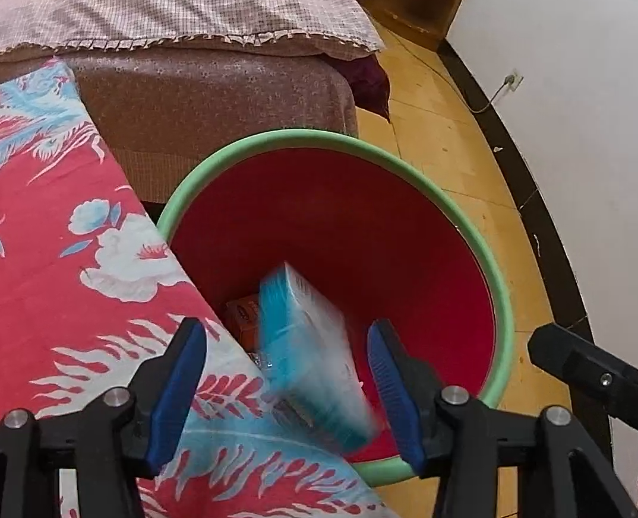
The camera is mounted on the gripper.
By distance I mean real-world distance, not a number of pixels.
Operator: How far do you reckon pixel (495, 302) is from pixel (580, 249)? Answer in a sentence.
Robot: They're about 0.974 m apart.
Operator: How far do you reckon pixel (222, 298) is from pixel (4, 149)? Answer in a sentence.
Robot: They're about 0.260 m apart.
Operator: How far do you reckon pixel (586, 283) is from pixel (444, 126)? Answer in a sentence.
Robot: They're about 0.859 m apart.
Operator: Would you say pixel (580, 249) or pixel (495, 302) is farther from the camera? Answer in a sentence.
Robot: That's pixel (580, 249).
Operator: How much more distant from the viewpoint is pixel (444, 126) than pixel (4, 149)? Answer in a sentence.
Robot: Pixel (444, 126) is 1.227 m farther back.
